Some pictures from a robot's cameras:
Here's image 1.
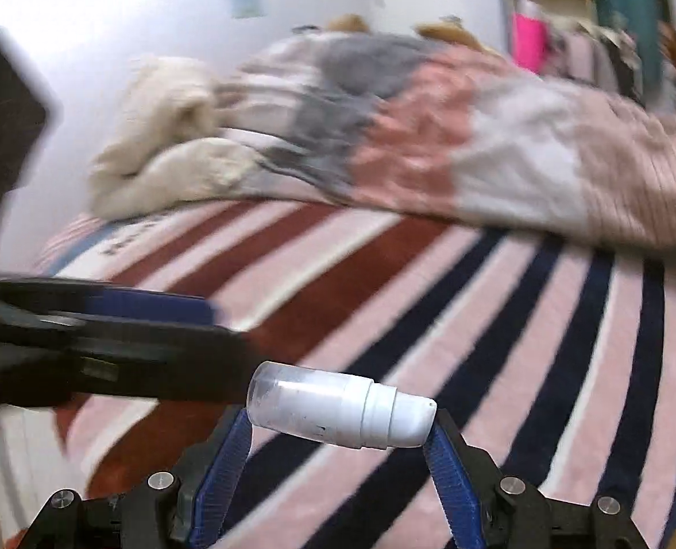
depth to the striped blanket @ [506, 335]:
27.1cm
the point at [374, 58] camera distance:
56.0cm
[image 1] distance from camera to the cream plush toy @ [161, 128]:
58.5cm
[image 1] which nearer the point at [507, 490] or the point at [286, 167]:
the point at [507, 490]
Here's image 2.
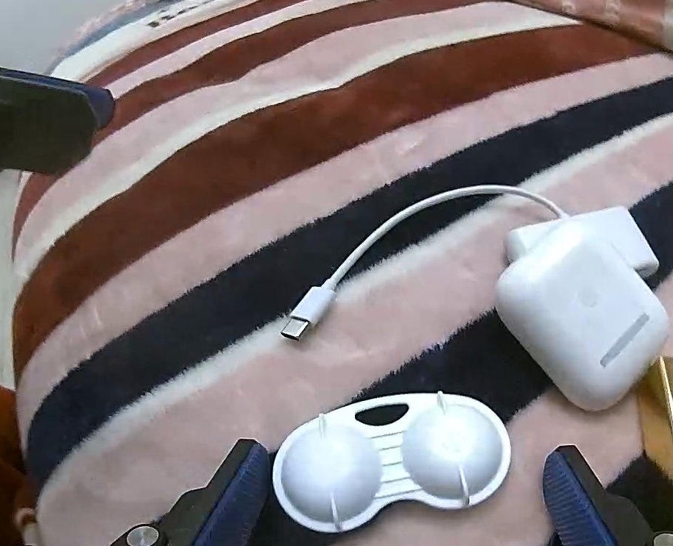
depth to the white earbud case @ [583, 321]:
11.0cm
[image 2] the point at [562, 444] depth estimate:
10.6cm
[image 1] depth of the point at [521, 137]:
37.2cm
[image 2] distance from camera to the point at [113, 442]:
12.9cm
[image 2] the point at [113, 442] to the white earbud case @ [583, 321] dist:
14.9cm
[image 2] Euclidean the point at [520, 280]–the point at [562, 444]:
4.7cm
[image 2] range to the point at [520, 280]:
11.8cm
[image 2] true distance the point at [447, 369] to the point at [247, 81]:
24.3cm
